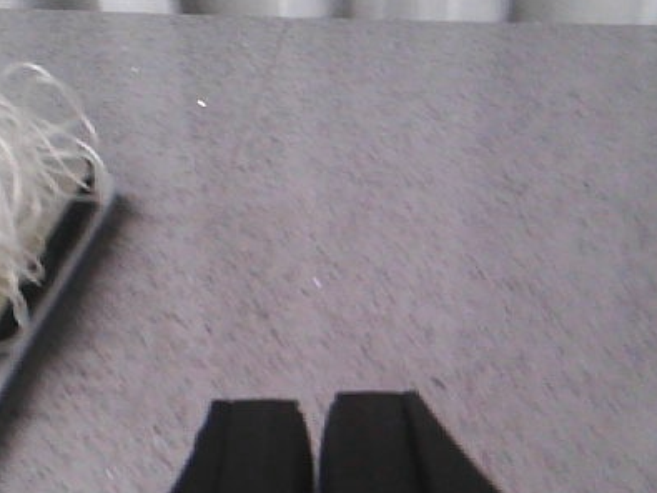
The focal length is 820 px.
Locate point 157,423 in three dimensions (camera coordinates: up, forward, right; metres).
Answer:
(-0.072, 0.334, -0.070)

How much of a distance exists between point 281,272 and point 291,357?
5.7 cm

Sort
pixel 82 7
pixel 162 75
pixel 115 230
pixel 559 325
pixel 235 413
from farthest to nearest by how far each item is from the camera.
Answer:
pixel 82 7 → pixel 162 75 → pixel 115 230 → pixel 559 325 → pixel 235 413

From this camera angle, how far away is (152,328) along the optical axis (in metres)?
0.38

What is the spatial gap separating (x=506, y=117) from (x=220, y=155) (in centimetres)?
18.0

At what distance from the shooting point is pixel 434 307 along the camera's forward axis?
1.262ft

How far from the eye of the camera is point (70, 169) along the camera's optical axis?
41.1 centimetres

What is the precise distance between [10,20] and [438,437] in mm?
643

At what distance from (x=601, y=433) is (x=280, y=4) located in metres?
0.44

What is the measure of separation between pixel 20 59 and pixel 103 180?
219mm

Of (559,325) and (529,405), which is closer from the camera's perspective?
(529,405)

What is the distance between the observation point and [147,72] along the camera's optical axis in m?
0.57

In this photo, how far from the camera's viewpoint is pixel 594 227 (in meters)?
0.43

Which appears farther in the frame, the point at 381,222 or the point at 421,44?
the point at 421,44

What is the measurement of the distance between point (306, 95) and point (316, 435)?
0.905 ft

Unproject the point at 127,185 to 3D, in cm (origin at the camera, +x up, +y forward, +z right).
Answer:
(3.5, 46.6, -11.6)

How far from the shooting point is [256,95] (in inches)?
21.43

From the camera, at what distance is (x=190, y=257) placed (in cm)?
41.5

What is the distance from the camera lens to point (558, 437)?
32.7 centimetres

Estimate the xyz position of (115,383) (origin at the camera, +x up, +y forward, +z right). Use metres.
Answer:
(-0.059, 0.350, -0.092)

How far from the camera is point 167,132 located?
0.51 meters

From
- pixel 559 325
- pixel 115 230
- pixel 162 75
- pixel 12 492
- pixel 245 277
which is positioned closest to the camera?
pixel 12 492

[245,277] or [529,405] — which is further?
[245,277]
